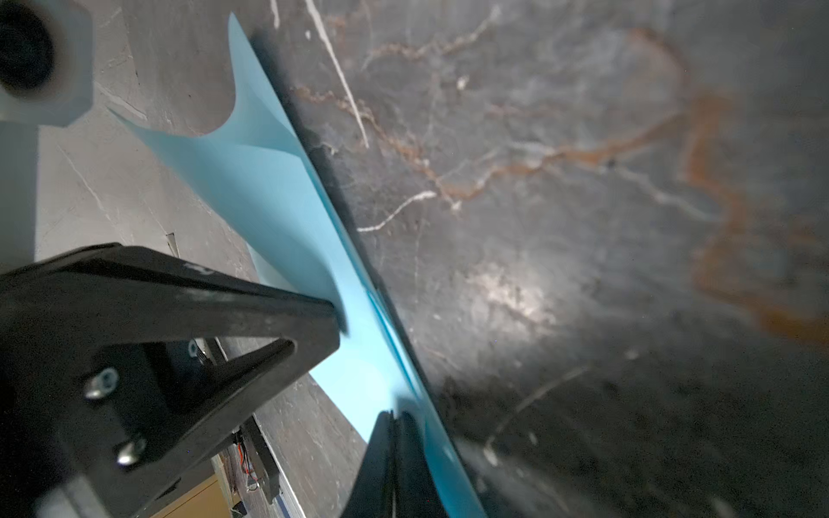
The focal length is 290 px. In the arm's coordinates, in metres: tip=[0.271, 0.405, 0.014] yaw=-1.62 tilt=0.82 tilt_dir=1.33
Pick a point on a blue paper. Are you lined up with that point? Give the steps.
Blue paper: pixel (367, 383)
Where the gripper would land if lowered straight down: (402, 418)
Error right in the image ≈ -0.016 m
Error up in the image ≈ 0.005 m
Image right, in the arm's axes = (cos(yaw), sin(yaw)) = (cos(-1.62), sin(-1.62)) = (-0.049, -0.999)
Image up, in the arm's axes = (-sin(yaw), cos(yaw)) = (0.999, -0.049)
Move = error right · image right + error up · image up = -0.016 · (-0.049, -0.999) + 0.005 · (0.999, -0.049) = (0.006, 0.016) m
Goal = tip + move = (0.271, 0.405) + (0.006, 0.016) = (0.277, 0.421) m
Distance to move = √(0.006² + 0.016²) = 0.017 m
Lined up (within 0.02 m)? 0.017 < 0.02, so yes
